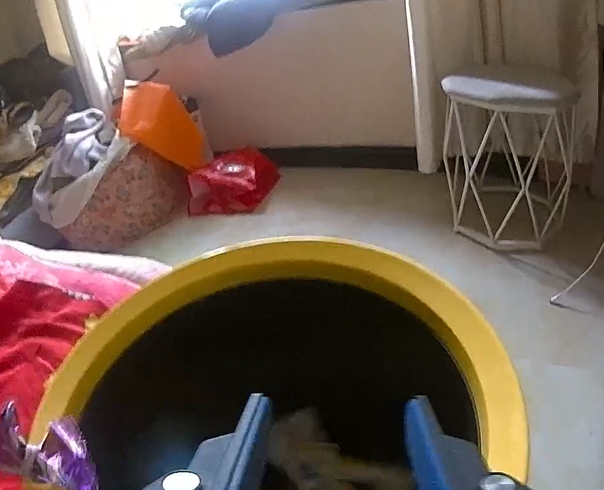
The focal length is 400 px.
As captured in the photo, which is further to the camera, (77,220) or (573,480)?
(77,220)

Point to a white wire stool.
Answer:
[508,158]

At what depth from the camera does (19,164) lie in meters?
1.47

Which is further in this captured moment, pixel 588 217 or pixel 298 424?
pixel 588 217

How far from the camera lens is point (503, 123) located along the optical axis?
777 millimetres

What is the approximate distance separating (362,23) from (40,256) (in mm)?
1147

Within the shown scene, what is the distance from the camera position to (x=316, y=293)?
0.27 m

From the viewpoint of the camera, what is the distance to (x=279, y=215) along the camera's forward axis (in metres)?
1.39

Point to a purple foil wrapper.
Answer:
[62, 456]

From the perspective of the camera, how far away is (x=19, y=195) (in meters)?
1.45

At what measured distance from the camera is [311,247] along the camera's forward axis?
0.880 ft

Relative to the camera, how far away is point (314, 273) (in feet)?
0.87

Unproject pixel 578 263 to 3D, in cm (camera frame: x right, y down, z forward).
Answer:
(71.1, 2.4, 86.5)

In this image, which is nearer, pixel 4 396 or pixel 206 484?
pixel 206 484

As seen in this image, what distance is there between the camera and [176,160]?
152.2 cm

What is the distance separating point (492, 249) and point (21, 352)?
40.79 inches

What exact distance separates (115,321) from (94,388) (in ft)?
0.16

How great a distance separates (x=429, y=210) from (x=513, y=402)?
1109 millimetres

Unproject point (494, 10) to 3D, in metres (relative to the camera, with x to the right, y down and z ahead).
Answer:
(0.502, -0.678, 0.887)
